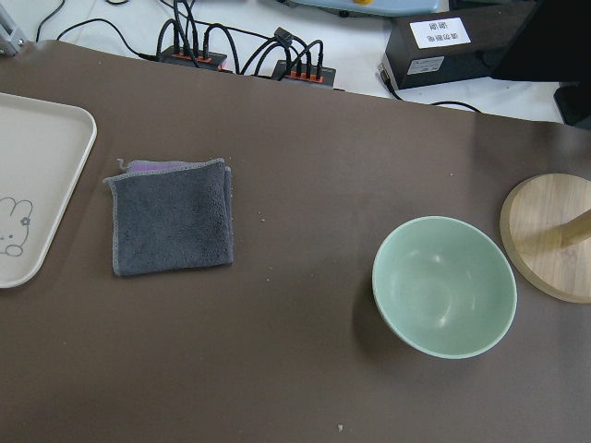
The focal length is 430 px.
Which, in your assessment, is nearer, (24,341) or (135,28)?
(24,341)

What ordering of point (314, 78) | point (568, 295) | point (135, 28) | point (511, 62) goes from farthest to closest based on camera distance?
point (135, 28)
point (314, 78)
point (511, 62)
point (568, 295)

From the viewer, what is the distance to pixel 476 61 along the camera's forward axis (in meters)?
0.646

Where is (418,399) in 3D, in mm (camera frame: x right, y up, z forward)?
(118, -173, 411)

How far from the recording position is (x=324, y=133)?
0.518 meters

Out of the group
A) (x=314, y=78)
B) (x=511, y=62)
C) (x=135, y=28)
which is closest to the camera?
(x=511, y=62)

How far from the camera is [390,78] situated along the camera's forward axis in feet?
2.212

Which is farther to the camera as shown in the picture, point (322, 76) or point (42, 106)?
point (322, 76)

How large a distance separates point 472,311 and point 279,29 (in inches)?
17.18

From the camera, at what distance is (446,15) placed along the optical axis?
0.644 meters

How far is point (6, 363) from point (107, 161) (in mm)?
230

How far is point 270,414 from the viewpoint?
1.315 feet

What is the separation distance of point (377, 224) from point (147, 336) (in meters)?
0.267

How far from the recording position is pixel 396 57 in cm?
65.6

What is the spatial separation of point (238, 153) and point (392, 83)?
308mm

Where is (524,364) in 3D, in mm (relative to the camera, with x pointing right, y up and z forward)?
(228, -144, 426)

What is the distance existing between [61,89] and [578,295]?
63.8cm

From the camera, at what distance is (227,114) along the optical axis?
523mm

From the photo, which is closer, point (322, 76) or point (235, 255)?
point (235, 255)

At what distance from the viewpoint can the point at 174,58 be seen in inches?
25.25

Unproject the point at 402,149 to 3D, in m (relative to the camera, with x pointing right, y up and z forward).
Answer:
(0.127, 0.086, 0.514)

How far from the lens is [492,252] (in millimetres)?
412

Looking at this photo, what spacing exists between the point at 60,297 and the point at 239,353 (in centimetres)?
19.2
